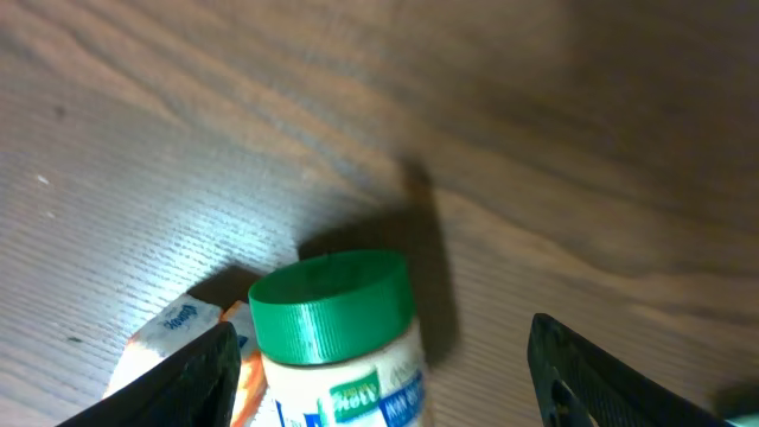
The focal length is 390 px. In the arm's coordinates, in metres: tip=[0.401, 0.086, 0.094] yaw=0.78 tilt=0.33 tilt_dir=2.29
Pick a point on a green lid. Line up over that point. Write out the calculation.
Green lid: at (333, 308)
Spot straight below the gripper: (373, 302)
Offset right in the picture ≈ -0.013 m
Offset up in the picture ≈ 0.000 m
Picture right, in the arm's axes = (cos(yaw), sin(yaw)) = (cos(0.78), sin(0.78)) = (0.711, 0.703)
Picture up, in the arm's axes = (-sin(yaw), cos(yaw)) = (-0.703, 0.711)
Move = offset right · picture right + offset up · picture up = -0.013 · (0.711, 0.703) + 0.000 · (-0.703, 0.711) = (-0.009, -0.009) m
Goal = tip + move = (0.401, 0.086) + (-0.009, -0.009) = (0.392, 0.077) m
Length of the move = √((-0.009)² + (-0.009)²) = 0.013 m
Lined up before moving (within 0.02 m)? 0.013 < 0.02, so yes
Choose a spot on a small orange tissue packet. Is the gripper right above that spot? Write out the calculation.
Small orange tissue packet: at (191, 316)
Spot straight below the gripper: (373, 302)
Offset right in the picture ≈ -0.084 m
Offset up in the picture ≈ -0.022 m
Picture right, in the arm's axes = (cos(yaw), sin(yaw)) = (cos(0.78), sin(0.78)) = (0.711, 0.703)
Picture up, in the arm's axes = (-sin(yaw), cos(yaw)) = (-0.703, 0.711)
Move = offset right · picture right + offset up · picture up = -0.084 · (0.711, 0.703) + (-0.022) · (-0.703, 0.711) = (-0.044, -0.075) m
Goal = tip + move = (0.401, 0.086) + (-0.044, -0.075) = (0.357, 0.011) m
Length of the move = √((-0.044)² + (-0.075)²) = 0.087 m
Lined up (within 0.02 m)? 0.087 ≥ 0.02, so no
